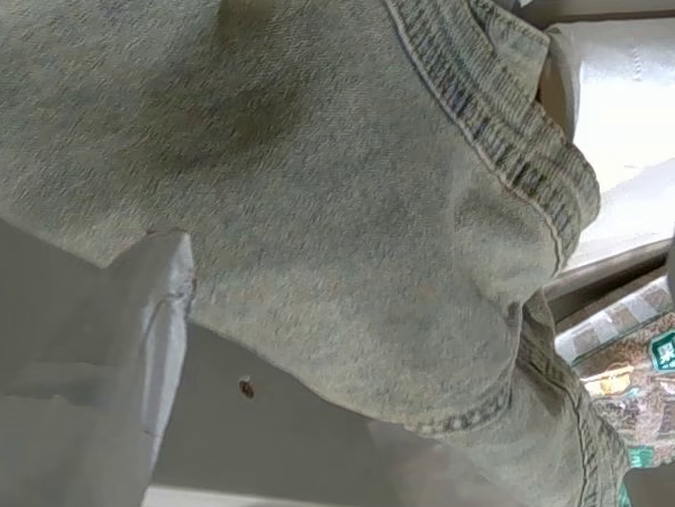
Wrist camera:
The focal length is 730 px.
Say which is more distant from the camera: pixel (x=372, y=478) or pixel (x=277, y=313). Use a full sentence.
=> In this photo, of pixel (x=372, y=478) and pixel (x=277, y=313), the more distant one is pixel (x=372, y=478).
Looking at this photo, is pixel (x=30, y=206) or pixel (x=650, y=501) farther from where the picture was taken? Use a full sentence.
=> From the camera's viewpoint, the farther of pixel (x=30, y=206) and pixel (x=650, y=501) is pixel (x=650, y=501).
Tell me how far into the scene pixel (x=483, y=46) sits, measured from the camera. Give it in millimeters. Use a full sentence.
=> The scene depth at pixel (x=483, y=46) is 219 mm.
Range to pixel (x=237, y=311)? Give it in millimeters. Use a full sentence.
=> From the look of it, pixel (x=237, y=311) is 191 mm from the camera.
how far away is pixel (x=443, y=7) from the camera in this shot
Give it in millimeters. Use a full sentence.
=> In this image, the depth of pixel (x=443, y=7) is roughly 202 mm.
